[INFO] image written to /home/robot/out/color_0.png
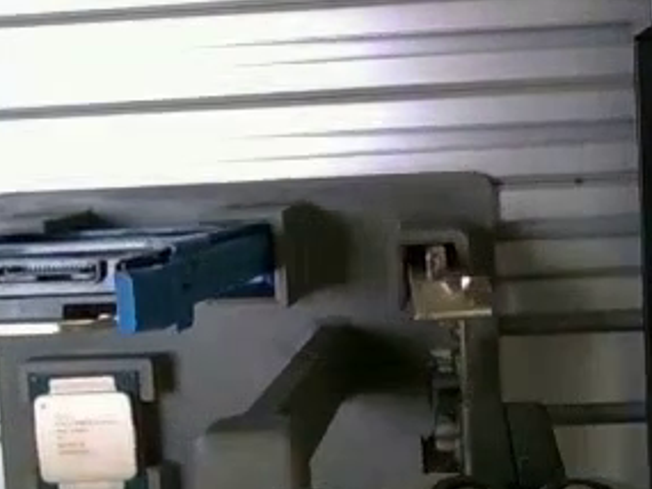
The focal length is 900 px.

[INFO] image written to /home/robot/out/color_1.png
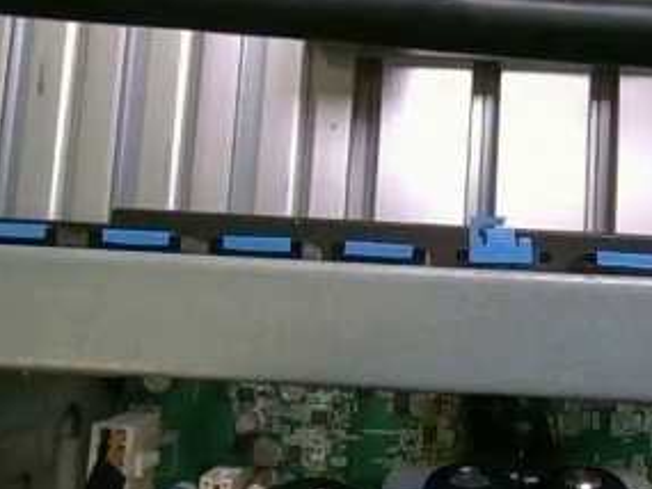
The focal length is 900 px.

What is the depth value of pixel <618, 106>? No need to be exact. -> approximately 29 centimeters
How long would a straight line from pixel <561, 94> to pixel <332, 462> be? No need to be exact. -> approximately 14 centimeters
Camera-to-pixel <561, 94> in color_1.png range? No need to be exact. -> approximately 29 centimeters
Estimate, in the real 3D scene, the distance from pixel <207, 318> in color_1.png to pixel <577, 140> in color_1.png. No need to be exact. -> approximately 20 centimeters
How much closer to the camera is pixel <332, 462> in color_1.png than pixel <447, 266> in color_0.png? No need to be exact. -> 6 centimeters
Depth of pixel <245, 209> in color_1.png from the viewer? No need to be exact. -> approximately 30 centimeters
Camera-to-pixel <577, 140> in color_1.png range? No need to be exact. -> approximately 29 centimeters
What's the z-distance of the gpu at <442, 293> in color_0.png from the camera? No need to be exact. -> approximately 25 centimeters
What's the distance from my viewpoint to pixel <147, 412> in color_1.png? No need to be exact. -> approximately 29 centimeters
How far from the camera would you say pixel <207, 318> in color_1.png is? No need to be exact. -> approximately 13 centimeters
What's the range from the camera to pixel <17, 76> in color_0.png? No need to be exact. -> approximately 40 centimeters
